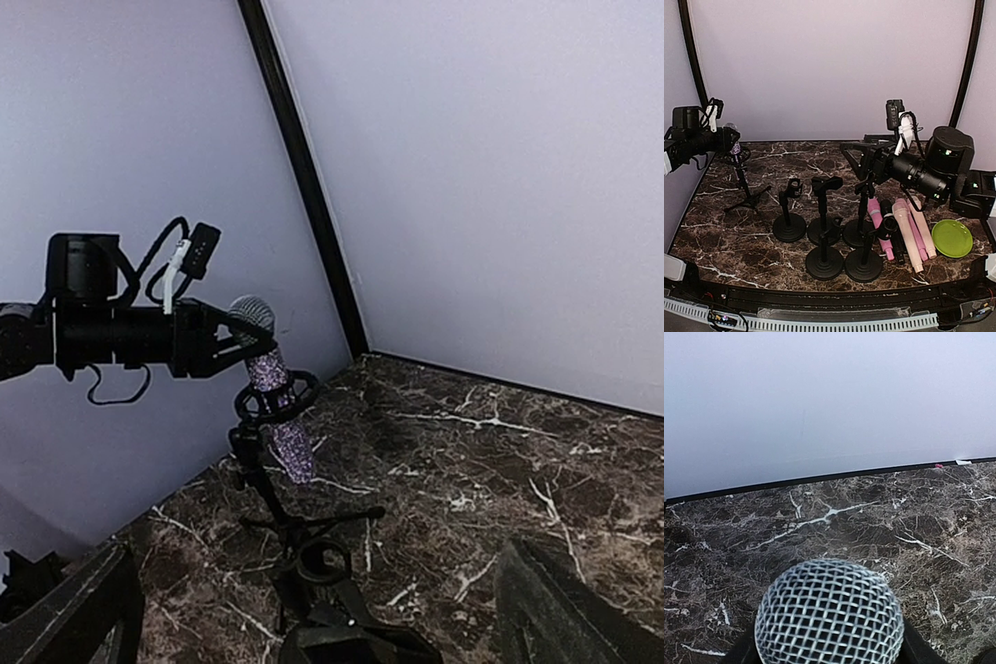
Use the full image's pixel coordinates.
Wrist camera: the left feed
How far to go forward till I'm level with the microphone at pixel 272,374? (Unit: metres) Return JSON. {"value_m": 0.369}
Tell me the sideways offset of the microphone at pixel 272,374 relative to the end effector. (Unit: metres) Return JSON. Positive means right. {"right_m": -0.051}
